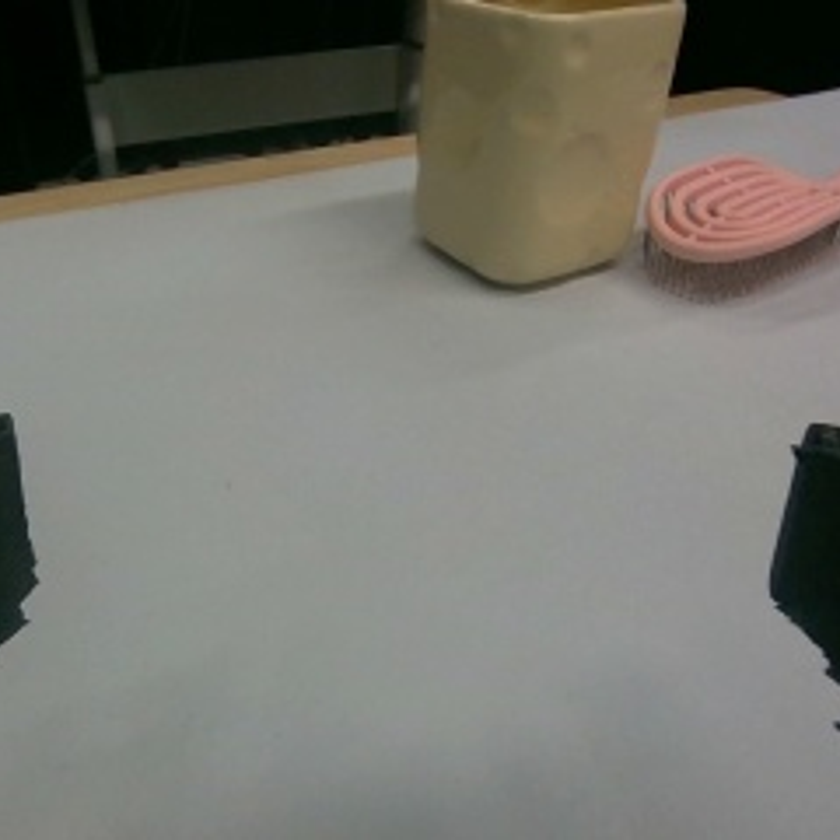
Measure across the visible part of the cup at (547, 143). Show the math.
Actual span ≈ 9.8 cm
Edge pixels: (418, 143), (652, 143)
Span in the image = 652 − 418 = 234 px
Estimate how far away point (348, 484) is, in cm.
23.7
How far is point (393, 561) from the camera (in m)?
0.212
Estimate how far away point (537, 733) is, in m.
0.171
